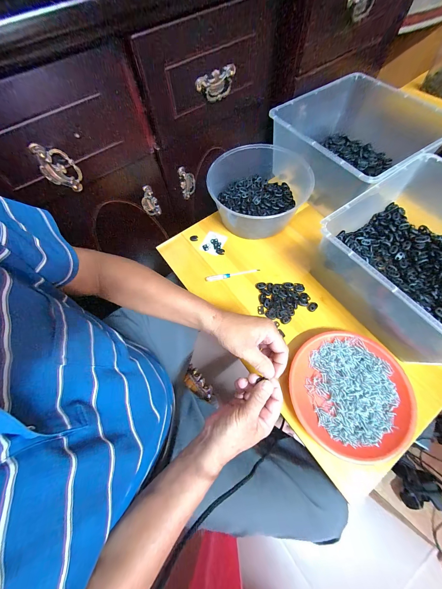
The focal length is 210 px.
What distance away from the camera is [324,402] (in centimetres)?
36.3

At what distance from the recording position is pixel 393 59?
117.6cm

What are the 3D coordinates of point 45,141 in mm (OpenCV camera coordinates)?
(-277, -242, 332)

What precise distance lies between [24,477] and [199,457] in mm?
189

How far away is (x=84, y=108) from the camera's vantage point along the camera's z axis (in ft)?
1.105

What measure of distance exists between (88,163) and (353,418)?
644 mm

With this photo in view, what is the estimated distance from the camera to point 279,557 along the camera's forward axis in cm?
70.5

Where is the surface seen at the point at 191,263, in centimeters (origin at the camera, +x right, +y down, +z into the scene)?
(-6.9, -7.2, 49.8)

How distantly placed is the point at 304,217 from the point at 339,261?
212 mm

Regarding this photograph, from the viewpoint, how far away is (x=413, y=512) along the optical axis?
50.3 centimetres

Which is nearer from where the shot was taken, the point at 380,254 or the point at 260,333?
the point at 260,333

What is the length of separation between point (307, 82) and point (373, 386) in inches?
28.18

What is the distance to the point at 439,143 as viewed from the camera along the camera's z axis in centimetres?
42.3

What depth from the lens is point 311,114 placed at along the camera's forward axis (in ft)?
1.837

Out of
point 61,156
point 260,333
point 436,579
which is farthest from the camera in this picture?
point 436,579

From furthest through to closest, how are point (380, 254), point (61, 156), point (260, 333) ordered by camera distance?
point (380, 254), point (61, 156), point (260, 333)

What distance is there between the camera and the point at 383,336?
39.9 cm

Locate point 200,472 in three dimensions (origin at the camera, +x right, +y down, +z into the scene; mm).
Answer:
(-26, 231, 272)

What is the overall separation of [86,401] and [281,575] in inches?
37.32

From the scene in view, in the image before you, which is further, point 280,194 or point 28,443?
point 280,194

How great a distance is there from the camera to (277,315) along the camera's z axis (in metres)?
0.429

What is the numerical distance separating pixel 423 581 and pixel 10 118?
2.189 metres

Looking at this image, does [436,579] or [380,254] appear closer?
[380,254]
